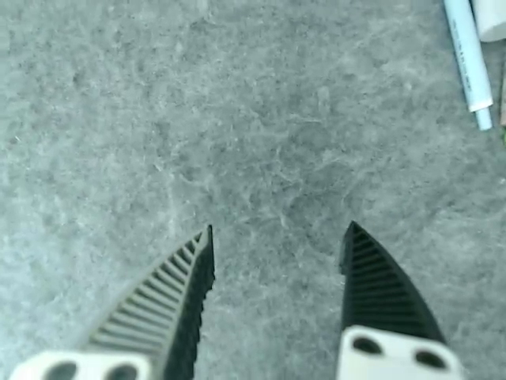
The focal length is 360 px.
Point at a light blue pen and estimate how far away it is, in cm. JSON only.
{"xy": [468, 55], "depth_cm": 17.9}
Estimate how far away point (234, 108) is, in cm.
17.9
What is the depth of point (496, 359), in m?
0.16
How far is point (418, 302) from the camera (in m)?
0.09
